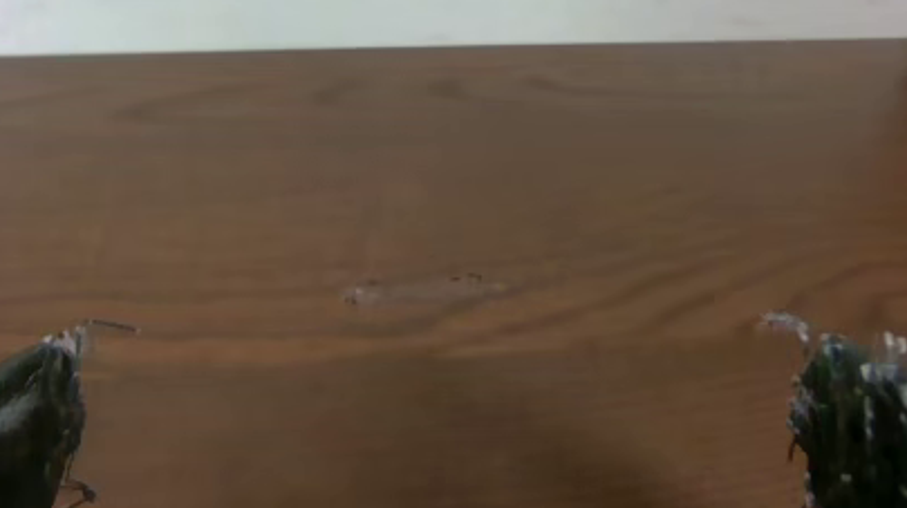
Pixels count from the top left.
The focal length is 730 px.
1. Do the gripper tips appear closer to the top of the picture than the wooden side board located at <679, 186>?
No.
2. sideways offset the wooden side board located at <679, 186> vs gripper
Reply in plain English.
Compared with the fingertips, the wooden side board located at <679, 186> sits off to the side by 0.16 metres right.
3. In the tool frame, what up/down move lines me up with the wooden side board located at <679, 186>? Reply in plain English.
The gripper's vertical error to the wooden side board located at <679, 186>, expressed in its own frame, is 0.14 metres down.
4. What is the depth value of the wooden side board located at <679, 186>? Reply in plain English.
Along the camera's viewing axis, the wooden side board located at <679, 186> is 0.46 metres out.
